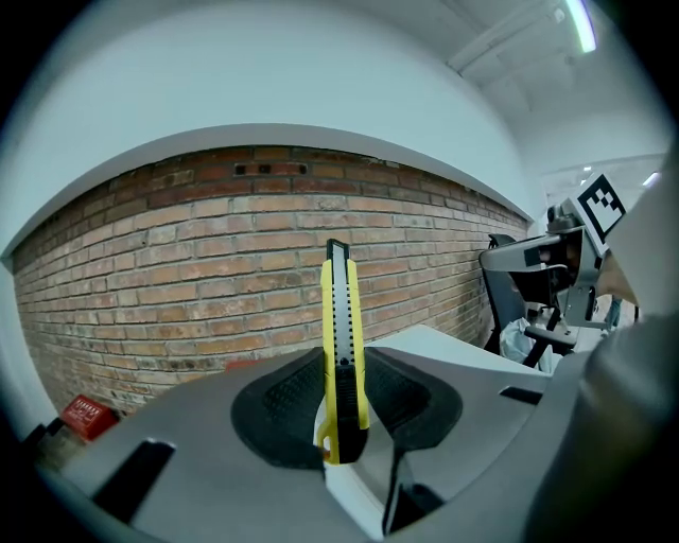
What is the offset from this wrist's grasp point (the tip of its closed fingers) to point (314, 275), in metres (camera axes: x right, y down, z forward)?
(-0.086, -0.039, 0.370)

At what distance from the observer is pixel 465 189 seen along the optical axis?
0.75 metres

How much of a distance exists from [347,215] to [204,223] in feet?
1.43

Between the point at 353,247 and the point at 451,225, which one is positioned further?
the point at 451,225

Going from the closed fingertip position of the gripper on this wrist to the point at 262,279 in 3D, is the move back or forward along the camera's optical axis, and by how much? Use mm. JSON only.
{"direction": "forward", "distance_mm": 317}

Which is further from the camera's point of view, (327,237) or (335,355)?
(327,237)

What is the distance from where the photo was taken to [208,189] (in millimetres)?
355

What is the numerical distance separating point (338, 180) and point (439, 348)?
64.8cm

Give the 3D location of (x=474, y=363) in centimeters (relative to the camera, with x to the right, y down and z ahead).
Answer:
(37.8, 26.1, 33.3)

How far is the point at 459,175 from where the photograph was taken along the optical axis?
0.58 metres

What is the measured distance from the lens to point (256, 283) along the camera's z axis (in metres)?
0.42

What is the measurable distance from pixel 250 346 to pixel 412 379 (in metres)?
0.50

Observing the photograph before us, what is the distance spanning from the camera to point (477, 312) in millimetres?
846

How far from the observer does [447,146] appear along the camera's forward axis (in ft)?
1.63

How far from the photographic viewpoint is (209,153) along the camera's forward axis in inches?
13.38

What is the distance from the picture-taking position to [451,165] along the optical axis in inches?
20.05

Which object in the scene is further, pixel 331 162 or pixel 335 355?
pixel 331 162

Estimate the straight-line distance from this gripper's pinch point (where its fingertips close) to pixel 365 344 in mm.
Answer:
499

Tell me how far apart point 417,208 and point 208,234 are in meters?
0.75

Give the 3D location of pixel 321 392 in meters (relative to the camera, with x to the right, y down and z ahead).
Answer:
(-0.012, 0.080, 0.089)

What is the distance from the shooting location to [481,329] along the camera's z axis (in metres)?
0.89

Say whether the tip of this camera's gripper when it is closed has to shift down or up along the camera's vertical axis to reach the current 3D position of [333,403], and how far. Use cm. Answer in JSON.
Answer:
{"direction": "down", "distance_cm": 3.3}

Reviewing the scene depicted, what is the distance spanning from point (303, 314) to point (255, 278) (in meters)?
0.18

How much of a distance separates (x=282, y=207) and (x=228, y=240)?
0.593 feet

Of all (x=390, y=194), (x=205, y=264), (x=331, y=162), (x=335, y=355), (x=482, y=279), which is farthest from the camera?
(x=482, y=279)

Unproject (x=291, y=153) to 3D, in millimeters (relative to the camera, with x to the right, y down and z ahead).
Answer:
(-156, -375, 431)

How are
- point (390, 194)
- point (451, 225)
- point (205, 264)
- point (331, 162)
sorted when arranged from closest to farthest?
point (205, 264) < point (331, 162) < point (390, 194) < point (451, 225)
